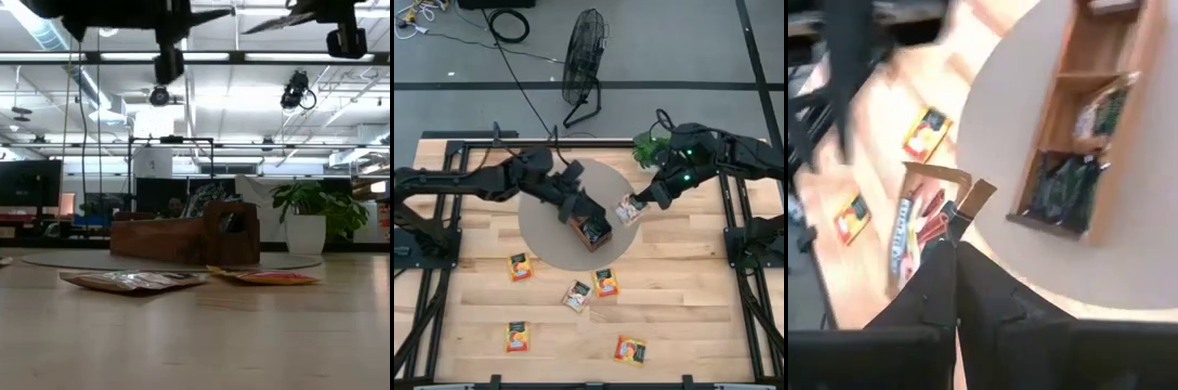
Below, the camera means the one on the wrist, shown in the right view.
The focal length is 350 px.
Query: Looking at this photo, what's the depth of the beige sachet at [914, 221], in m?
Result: Looks like 0.131 metres.
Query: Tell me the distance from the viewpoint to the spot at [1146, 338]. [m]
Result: About 0.038 metres from the camera.
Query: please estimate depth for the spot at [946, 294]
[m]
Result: Close to 0.070 metres.
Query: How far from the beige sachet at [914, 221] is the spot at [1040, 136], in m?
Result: It's about 0.265 metres.
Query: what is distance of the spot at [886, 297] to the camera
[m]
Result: Roughly 0.495 metres from the viewpoint.
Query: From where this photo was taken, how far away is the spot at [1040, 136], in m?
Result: Close to 0.373 metres.
